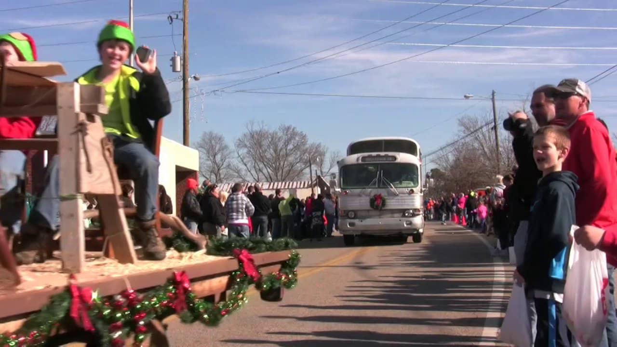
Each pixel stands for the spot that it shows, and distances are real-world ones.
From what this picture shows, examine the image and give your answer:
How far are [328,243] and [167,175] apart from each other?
591cm

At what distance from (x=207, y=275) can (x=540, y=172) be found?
2.76 m

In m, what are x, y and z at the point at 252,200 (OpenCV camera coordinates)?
(-1.50, 0.74, 18.58)

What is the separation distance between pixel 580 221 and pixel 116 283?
2872mm

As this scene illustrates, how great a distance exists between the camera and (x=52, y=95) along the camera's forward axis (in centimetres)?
350

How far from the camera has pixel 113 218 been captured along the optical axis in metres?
3.64

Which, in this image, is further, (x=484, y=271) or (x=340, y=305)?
(x=484, y=271)

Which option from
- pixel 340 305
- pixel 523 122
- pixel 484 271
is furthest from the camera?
pixel 484 271

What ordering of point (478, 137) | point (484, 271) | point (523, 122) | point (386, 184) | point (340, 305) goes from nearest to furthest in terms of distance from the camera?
point (523, 122)
point (340, 305)
point (484, 271)
point (386, 184)
point (478, 137)

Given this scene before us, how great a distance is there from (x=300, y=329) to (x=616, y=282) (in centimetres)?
450

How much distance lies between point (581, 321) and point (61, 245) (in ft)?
9.14

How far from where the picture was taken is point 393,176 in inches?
806

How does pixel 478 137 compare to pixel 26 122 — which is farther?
pixel 478 137

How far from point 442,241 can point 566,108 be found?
18.5m

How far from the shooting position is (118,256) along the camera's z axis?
12.1 ft

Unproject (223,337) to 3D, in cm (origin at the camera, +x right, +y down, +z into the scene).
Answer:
(-89, 173, 724)

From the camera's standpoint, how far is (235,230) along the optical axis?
1469 centimetres

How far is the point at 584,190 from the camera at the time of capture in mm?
4262

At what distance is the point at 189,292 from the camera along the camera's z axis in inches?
133

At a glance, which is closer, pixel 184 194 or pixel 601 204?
pixel 601 204

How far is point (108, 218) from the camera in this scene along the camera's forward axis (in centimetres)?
364

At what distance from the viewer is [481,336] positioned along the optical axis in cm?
713

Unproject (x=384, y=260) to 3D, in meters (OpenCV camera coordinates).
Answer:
(1.76, 2.02, 15.95)
